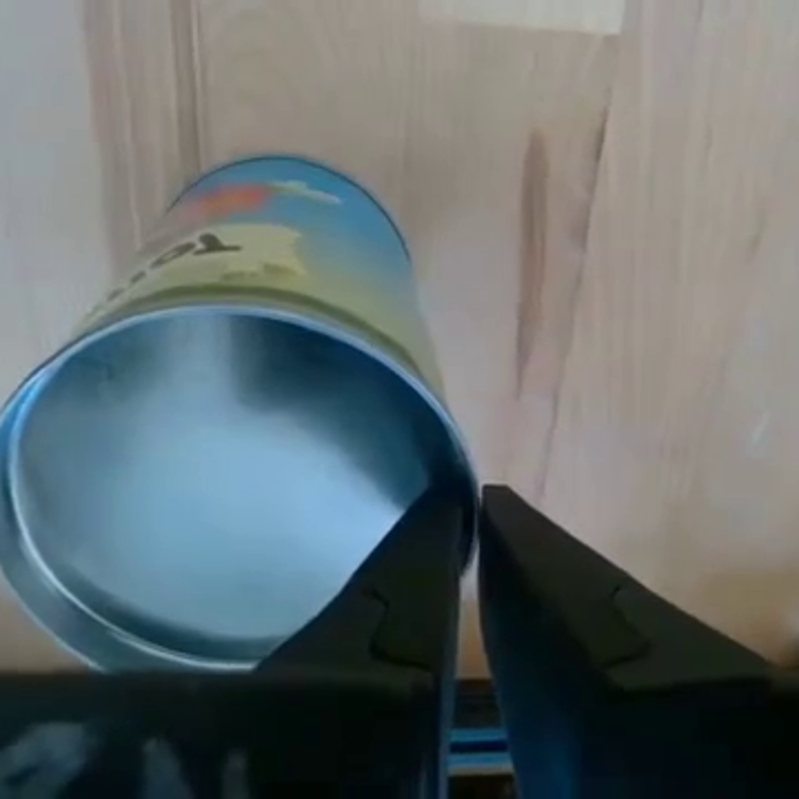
**Can you see the blue-and-yellow can?**
yes

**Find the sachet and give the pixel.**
not in frame

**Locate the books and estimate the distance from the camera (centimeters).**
not found

